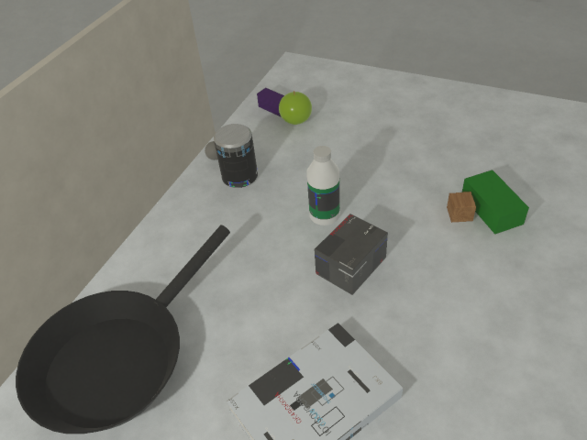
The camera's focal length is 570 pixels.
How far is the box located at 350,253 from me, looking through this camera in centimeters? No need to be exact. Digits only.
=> 93
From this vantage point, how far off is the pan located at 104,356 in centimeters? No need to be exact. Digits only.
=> 90
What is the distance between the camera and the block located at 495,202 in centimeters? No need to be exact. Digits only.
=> 102
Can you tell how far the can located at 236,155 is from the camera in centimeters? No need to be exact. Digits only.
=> 109
